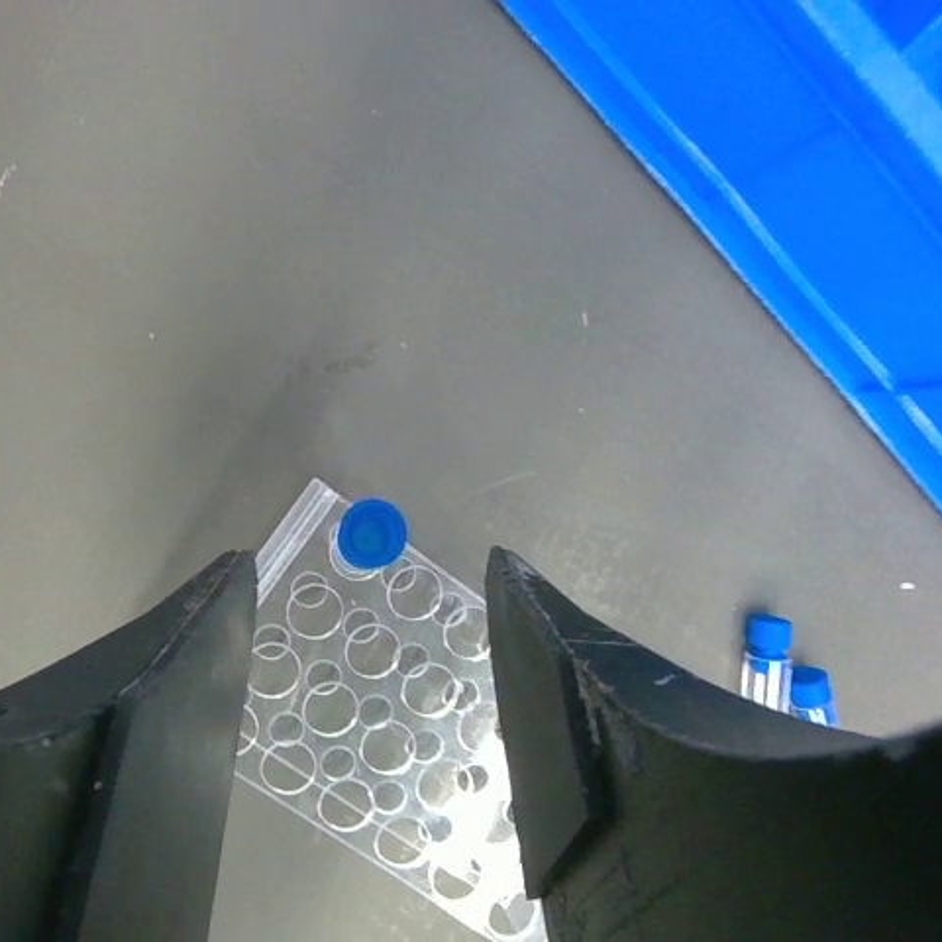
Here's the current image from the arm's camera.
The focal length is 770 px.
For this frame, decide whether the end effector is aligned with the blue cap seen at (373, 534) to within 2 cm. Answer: Yes.
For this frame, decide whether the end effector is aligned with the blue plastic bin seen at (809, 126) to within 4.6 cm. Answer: No.
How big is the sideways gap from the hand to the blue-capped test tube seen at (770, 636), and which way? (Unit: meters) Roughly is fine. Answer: Right: 0.13 m.
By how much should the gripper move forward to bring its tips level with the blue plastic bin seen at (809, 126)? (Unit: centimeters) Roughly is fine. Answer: 10 cm.
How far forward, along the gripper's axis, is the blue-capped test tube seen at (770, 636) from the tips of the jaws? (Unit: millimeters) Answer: 34 mm.
